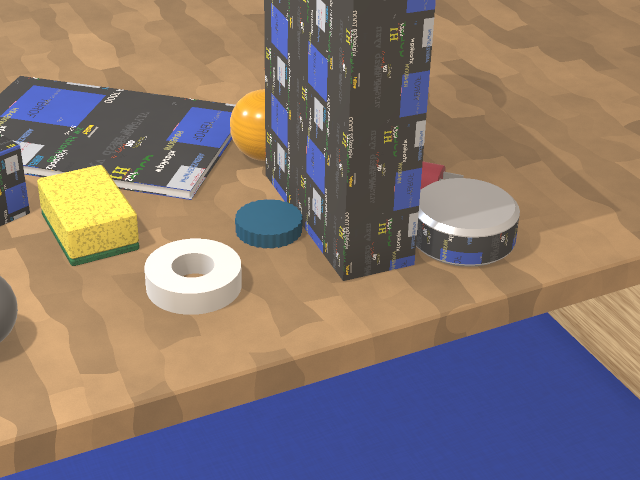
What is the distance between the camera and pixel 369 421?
178.0 centimetres

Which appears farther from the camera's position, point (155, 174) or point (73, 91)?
point (73, 91)

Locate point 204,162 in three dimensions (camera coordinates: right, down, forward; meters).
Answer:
(-0.101, -0.068, 0.983)

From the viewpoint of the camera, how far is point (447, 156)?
3.349ft

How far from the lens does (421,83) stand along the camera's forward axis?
2.577ft

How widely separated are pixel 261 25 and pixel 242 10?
0.049m

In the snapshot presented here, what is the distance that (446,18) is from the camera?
4.239ft

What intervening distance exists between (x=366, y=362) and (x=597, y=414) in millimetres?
1091

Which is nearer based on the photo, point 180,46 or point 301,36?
point 301,36

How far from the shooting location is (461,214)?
87.2cm

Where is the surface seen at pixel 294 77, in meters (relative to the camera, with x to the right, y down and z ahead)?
(-0.020, -0.125, 0.865)

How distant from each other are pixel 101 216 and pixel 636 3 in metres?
0.776

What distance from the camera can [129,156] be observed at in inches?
38.96

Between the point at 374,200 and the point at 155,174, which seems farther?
the point at 155,174

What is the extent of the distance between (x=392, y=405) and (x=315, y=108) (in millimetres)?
1050

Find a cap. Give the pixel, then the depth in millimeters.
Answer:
(268, 223), 897 millimeters

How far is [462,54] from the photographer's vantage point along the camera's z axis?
1.209 metres

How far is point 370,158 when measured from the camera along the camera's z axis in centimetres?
80.3
